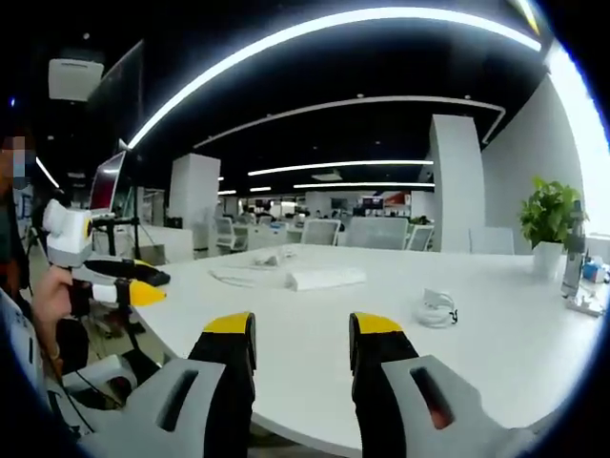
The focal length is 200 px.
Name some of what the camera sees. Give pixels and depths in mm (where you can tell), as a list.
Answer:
- coiled cord [437, 307]
- long white power strip [324, 278]: 486 mm
- potted plant [548, 215]
- white desk [496, 353]
- bottle [572, 258]

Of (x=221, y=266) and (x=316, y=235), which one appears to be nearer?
(x=221, y=266)

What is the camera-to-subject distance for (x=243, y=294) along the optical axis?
413 millimetres

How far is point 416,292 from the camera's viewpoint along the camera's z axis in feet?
1.386

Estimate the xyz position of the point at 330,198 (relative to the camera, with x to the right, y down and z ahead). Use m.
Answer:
(0.595, -0.682, 4.601)

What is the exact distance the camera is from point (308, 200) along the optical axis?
4.596m

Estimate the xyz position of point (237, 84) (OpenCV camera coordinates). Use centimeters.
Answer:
(-92.9, -200.9, 217.9)

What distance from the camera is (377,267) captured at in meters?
0.695

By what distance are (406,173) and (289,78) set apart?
3.306 meters

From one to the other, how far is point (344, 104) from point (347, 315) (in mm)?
2957

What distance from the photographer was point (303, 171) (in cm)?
452.8

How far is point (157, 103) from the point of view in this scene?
2.102m

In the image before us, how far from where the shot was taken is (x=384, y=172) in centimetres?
428.6

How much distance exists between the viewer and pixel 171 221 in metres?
4.064

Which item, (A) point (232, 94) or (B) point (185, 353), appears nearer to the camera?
(B) point (185, 353)

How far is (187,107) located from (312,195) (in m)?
3.243

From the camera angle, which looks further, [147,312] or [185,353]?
[147,312]

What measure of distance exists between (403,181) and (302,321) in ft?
15.198
